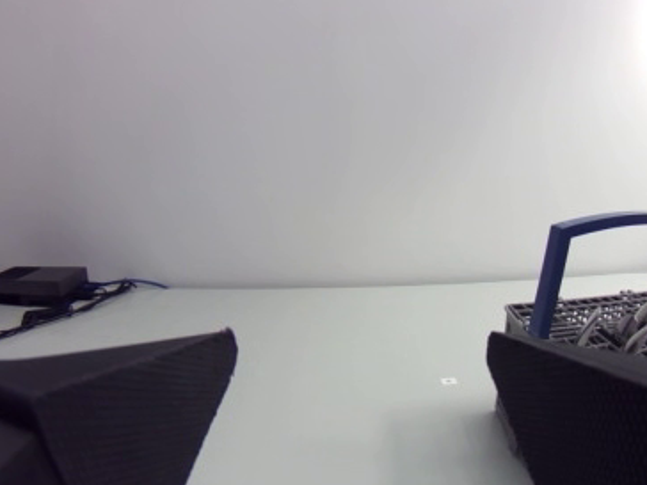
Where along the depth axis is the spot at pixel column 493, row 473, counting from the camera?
~27.9 cm
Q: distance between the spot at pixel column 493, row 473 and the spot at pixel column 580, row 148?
~75.4 cm
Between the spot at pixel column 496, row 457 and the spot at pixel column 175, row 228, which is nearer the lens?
the spot at pixel column 496, row 457
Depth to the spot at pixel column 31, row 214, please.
~79.7 cm
